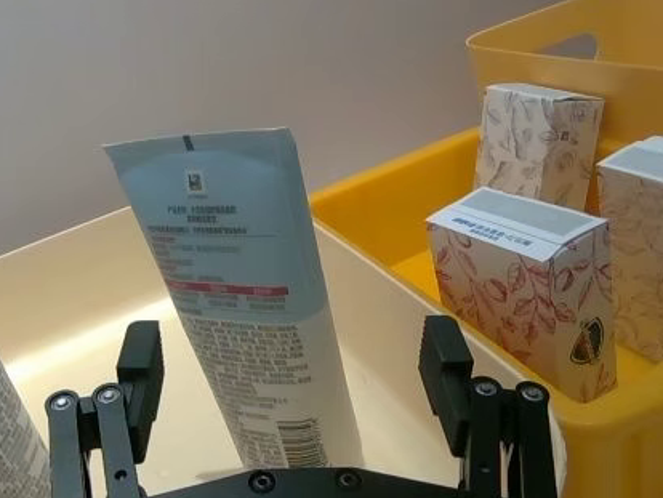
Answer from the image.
the spot at pixel [463, 231] depth value (m): 0.26
the spot at pixel [510, 141] vs the spot at pixel [471, 420] depth delta (m): 0.23
range to the spot at pixel [194, 223] (m): 0.21
the spot at pixel [617, 231] distance to camera (m): 0.29
distance the spot at pixel [556, 100] to the spot at pixel [471, 420] (m): 0.25
